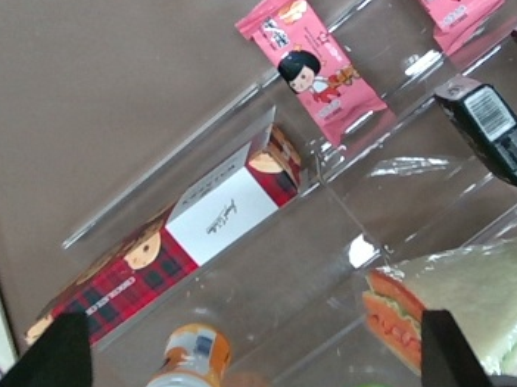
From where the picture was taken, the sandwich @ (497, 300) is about 0.293m away.
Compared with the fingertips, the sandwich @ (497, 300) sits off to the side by 0.113m right.
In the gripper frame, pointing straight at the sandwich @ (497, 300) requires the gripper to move down.
